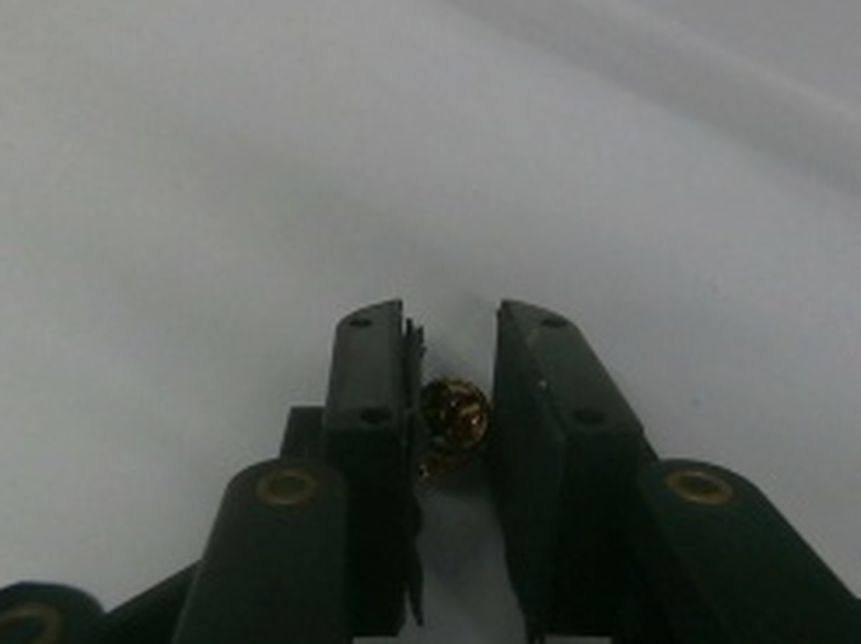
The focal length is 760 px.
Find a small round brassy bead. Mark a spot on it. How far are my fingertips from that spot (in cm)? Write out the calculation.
Where the fingertips would meet: pixel (433, 372), depth: about 11.2 cm
Small round brassy bead: pixel (449, 414), depth: about 9.6 cm
Forward = object depth - fingertip depth = 9.6 - 11.2 = -1.6 cm
Right of the fingertips: about 0.1 cm
Down from the fingertips: about 0.4 cm
Distance = sqrt(forward^2 + right^2 + down^2) = sqrt((-1.6)^2 + 0.1^2 + 0.4^2) = 1.7 cm
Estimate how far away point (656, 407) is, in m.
0.12
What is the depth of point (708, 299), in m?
0.13
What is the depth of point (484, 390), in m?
0.10
